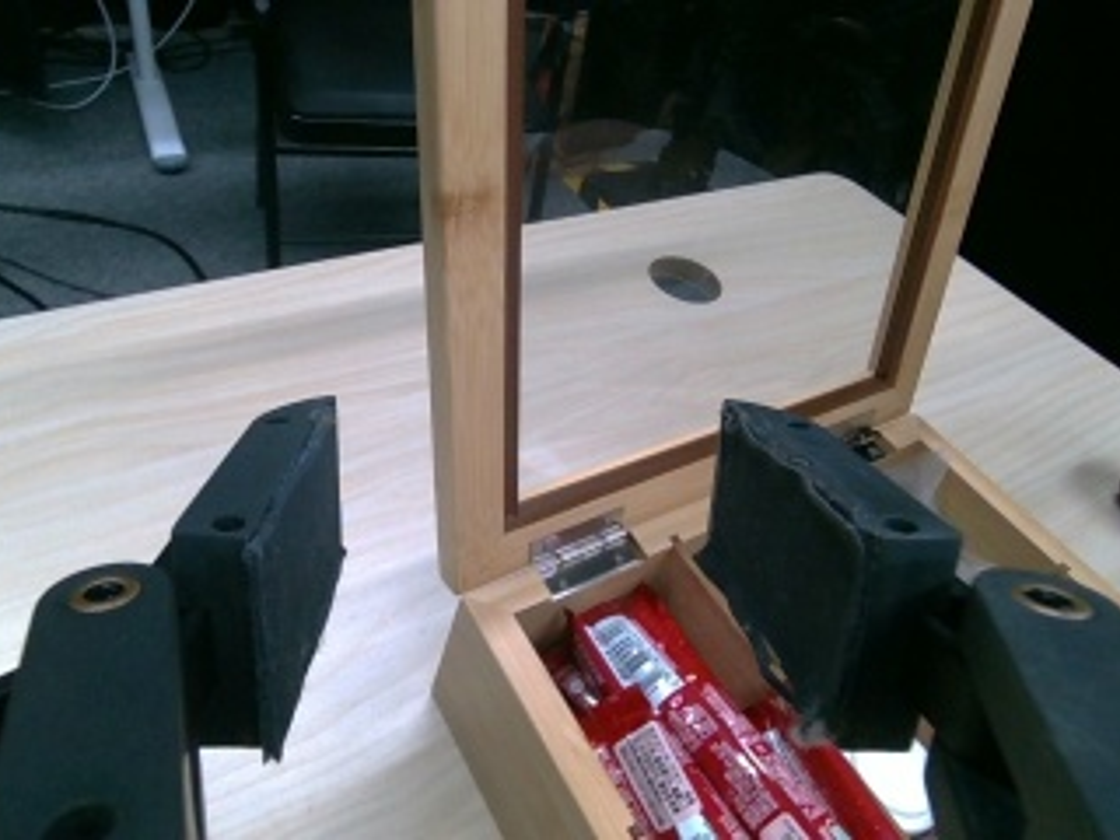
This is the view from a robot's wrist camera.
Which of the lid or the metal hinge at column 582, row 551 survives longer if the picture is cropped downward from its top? the metal hinge
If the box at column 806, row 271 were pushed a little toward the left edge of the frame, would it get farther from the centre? no
